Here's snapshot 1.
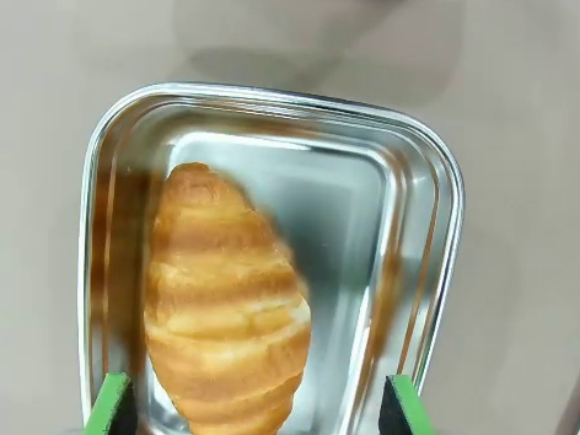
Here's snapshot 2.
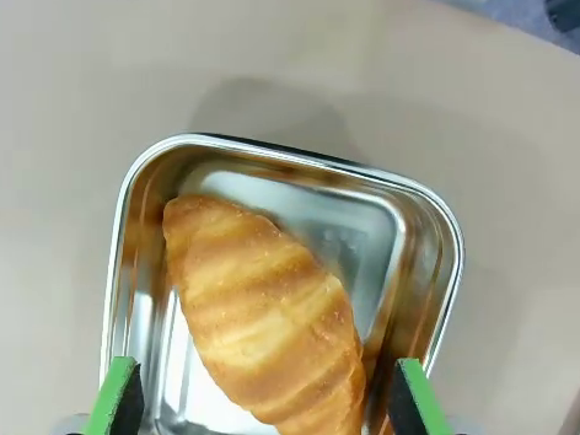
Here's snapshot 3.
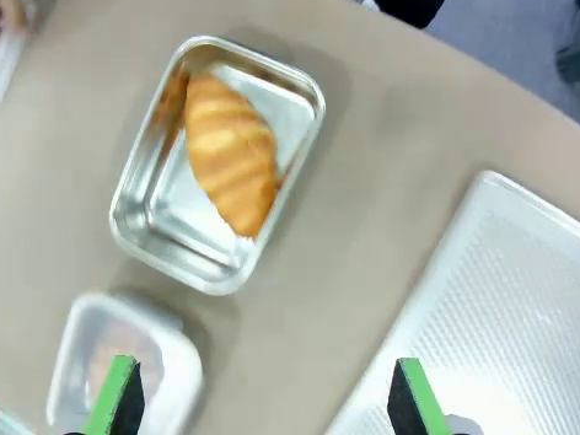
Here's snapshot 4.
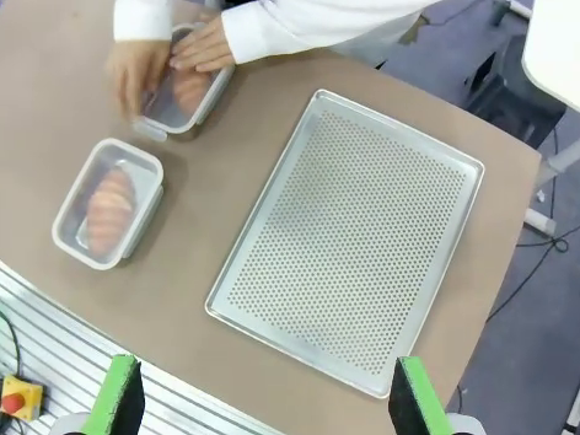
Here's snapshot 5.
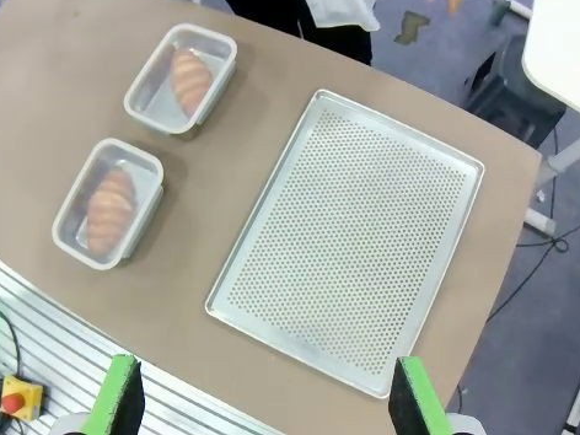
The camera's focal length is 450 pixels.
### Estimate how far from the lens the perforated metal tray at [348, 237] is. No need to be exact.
0.68m

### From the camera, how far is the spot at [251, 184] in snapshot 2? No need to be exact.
0.20m

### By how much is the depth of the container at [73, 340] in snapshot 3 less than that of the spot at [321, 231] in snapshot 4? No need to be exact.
0.31m

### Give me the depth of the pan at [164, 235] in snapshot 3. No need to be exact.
0.40m

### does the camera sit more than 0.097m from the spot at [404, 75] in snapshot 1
Yes

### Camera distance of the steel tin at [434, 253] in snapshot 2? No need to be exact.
0.17m

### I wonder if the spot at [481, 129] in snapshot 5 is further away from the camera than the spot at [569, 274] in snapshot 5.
No

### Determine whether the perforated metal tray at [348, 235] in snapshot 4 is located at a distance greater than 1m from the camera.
No

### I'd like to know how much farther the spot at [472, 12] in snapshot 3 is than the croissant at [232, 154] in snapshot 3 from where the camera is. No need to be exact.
0.81m

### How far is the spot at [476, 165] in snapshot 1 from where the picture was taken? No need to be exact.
0.19m

